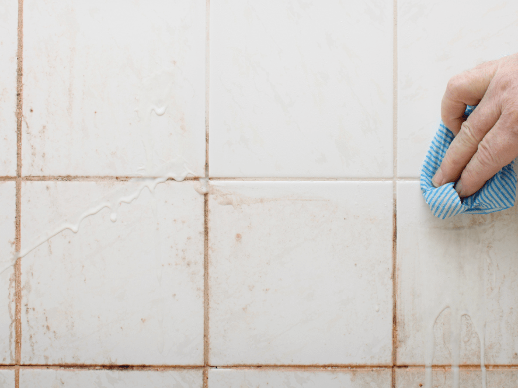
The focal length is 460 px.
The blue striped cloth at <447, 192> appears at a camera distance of 35 cm.
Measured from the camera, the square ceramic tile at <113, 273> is 37 cm away.
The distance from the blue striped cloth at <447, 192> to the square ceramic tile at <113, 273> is 27 cm.
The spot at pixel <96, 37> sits 37 cm from the camera.
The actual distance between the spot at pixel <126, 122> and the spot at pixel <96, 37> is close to 7 cm.
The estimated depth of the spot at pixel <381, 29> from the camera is 37 cm.
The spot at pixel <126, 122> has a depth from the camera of 37 cm.
